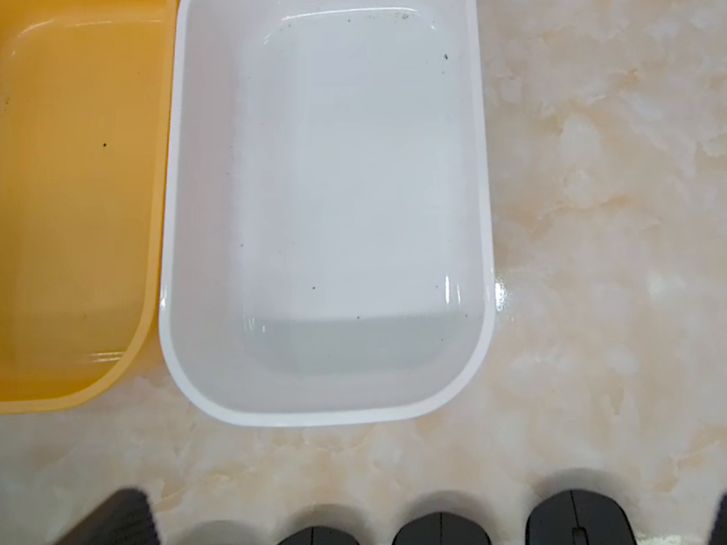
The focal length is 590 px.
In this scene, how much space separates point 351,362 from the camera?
34.7 centimetres

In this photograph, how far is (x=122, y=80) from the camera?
39.3 cm

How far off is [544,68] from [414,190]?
0.361 ft

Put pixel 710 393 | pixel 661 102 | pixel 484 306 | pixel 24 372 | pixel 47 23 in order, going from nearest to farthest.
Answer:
pixel 484 306, pixel 710 393, pixel 661 102, pixel 24 372, pixel 47 23

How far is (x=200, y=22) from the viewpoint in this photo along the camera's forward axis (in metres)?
0.331

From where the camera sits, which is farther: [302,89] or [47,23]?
[47,23]

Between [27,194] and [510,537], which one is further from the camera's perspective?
[27,194]

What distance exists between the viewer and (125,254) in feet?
1.242

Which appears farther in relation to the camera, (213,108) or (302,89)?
(302,89)

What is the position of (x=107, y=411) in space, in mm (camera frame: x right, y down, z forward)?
(-145, 72, 371)

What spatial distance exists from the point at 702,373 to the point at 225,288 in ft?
0.900

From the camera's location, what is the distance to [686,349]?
317 mm

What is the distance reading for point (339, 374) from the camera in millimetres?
346

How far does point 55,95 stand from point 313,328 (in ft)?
0.739

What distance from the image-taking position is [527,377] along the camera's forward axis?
13.01 inches

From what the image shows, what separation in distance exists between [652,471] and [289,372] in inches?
8.13

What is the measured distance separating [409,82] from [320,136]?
6.4 cm

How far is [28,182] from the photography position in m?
0.396

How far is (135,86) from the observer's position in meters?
0.391

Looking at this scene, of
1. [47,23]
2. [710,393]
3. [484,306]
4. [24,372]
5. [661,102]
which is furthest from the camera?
[47,23]

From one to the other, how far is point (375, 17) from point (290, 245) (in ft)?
0.484

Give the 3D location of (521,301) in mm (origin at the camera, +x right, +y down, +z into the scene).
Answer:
(93, 14, 336)

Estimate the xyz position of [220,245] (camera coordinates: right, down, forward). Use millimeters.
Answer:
(-81, -17, 354)
